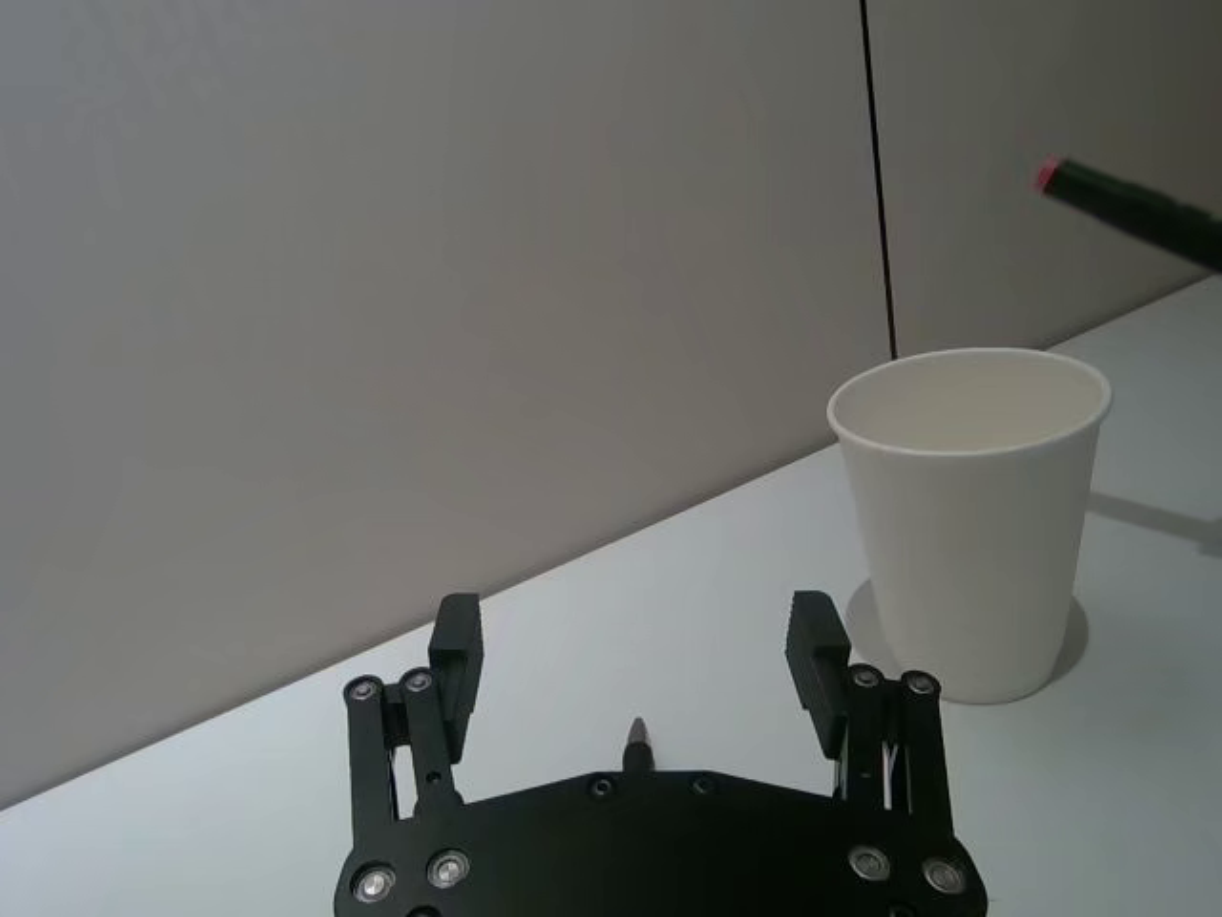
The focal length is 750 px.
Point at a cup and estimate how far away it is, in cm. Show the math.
Pixel: (969, 526)
Edge pixels: (854, 499), (1079, 542)
Span in pixels = sqrt((1079 - 854)^2 + (542 - 499)^2) = 229 px
Physical span ≈ 7.6 cm
Depth = focal length * physical span / span in pixels = 750 * 7.6 / 229 = 24.9 cm
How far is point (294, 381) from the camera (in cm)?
35.7
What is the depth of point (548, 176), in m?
0.373
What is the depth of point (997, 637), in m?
0.262
